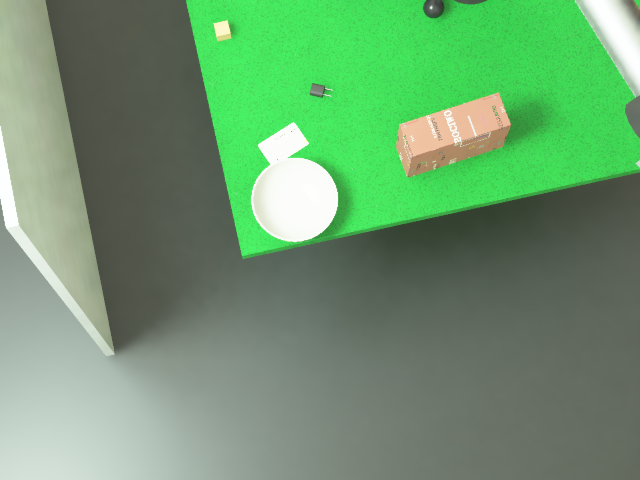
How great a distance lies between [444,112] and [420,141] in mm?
73

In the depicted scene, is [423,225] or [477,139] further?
[423,225]

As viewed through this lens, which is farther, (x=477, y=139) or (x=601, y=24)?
(x=477, y=139)

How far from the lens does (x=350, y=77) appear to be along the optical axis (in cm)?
310.8

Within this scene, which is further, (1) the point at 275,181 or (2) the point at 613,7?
(1) the point at 275,181

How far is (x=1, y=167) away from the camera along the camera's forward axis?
2.48 metres

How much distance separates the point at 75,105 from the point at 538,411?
1317 millimetres

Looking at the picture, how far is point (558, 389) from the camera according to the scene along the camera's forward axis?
11.832 ft

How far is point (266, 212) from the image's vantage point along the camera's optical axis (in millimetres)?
3028

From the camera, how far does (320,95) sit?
3.08 m

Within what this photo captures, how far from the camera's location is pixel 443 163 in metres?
3.04

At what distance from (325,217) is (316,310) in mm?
666

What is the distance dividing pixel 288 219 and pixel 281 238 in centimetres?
7.3

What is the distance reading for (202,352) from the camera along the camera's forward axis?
3.63 meters

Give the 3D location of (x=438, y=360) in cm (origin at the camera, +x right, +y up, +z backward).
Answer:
(27.4, -27.9, -362.2)

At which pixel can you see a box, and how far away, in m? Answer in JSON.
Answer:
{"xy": [452, 135], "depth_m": 2.931}

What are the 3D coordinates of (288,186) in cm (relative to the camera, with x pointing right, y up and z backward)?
(-6.1, 10.4, -304.9)

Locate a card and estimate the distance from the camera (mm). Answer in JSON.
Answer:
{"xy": [283, 144], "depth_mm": 3074}

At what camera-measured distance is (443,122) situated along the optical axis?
2.94 m
